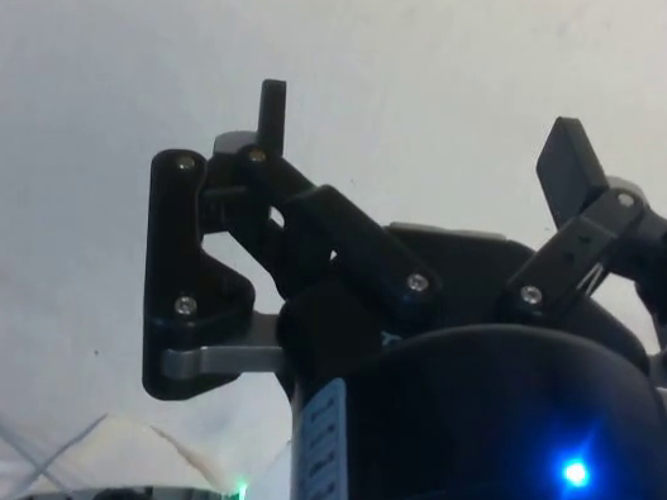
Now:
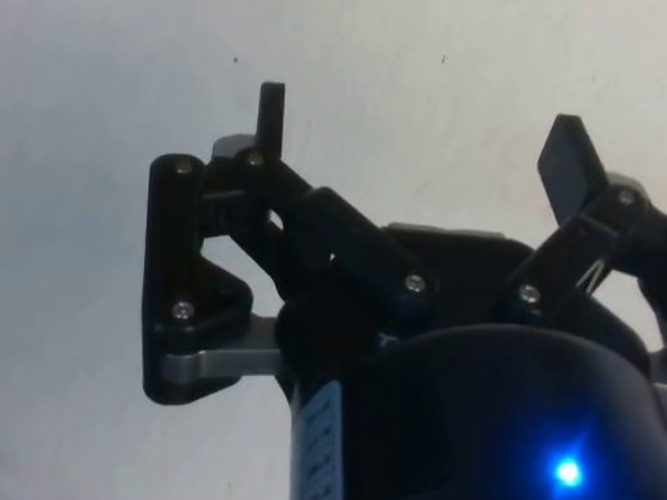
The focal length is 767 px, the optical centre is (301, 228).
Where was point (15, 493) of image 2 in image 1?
[42, 332]
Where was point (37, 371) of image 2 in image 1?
[53, 211]
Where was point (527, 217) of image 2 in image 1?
[510, 39]
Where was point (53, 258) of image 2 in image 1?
[59, 97]
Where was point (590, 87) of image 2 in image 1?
out of view
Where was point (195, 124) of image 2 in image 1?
out of view
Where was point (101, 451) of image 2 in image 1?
[118, 289]
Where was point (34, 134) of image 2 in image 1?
out of view
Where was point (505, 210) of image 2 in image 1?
[489, 33]
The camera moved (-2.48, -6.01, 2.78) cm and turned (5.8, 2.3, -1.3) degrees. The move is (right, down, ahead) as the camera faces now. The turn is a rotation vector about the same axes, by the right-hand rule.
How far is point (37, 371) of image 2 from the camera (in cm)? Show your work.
Same point in image 1: (53, 211)
Lens distortion: small
Without the rotation = (53, 211) rotated by (-5.8, -2.3, 1.3) degrees = (17, 283)
Disparity in y = 283 - 371 = -88 px
Pixels from centre = 283 - 228 = 55 px
Depth = (focal length * move down - pixels from centre * move ahead) / disparity = (767 * (-6.01) - 55 * 2.78) / (-88) = (-4609.67 - 152.9) / (-88) = -4762.57 / (-88) = 54.1 cm
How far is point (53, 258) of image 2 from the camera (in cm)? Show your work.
Same point in image 1: (59, 97)
Lens distortion: small
Without the rotation = (59, 97) rotated by (-5.8, -2.3, 1.3) degrees = (30, 169)
Disparity in y = 169 - 258 = -89 px
Pixels from centre = 169 - 228 = -59 px
Depth = (focal length * move down - pixels from centre * move ahead) / disparity = (767 * (-6.01) - (-59) * 2.78) / (-89) = (-4609.67 - (-164.02)) / (-89) = -4445.65 / (-89) = 50.0 cm
